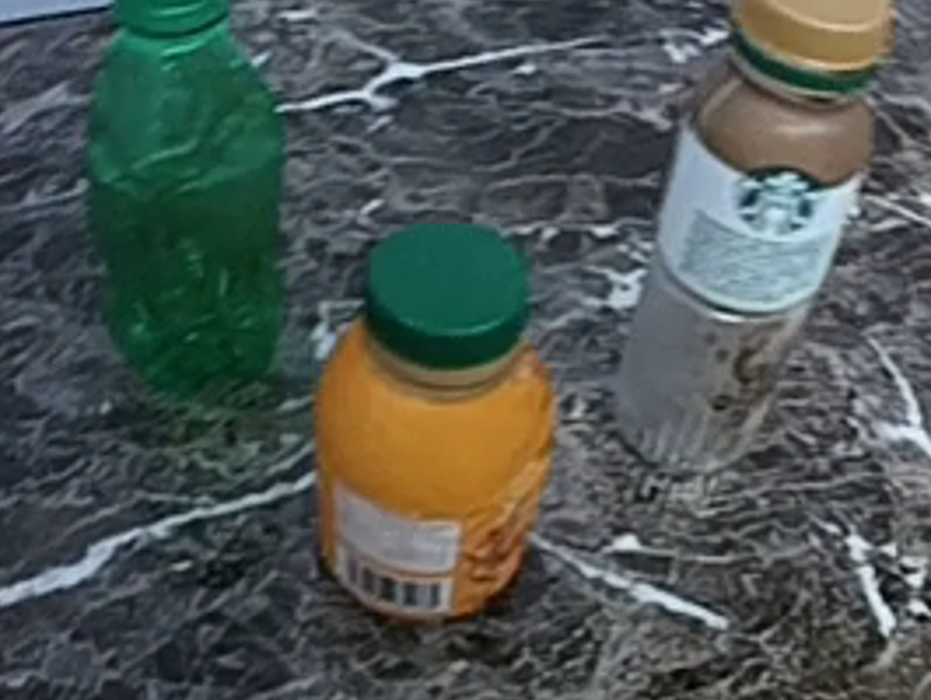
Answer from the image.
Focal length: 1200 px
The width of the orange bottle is 6.1 centimetres.
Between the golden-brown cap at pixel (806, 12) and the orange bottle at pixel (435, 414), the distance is 13.3 centimetres.
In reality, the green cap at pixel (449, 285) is 3.7 centimetres wide.
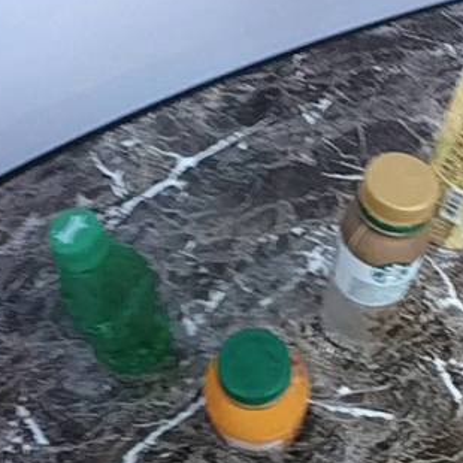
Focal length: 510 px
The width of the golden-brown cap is 3.8 centimetres.
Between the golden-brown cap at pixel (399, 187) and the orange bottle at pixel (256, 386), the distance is 12.3 centimetres.
